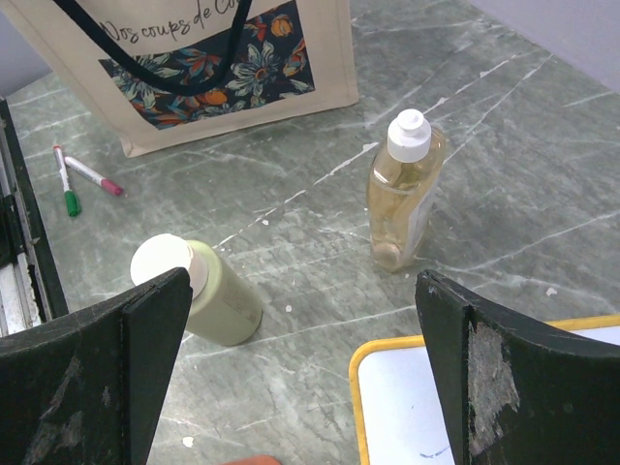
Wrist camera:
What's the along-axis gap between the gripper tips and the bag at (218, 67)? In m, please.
0.314 metres
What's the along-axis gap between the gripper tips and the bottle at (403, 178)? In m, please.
0.127 metres
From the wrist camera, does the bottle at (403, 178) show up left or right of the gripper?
right
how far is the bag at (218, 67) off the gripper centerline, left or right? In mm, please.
105 millimetres left
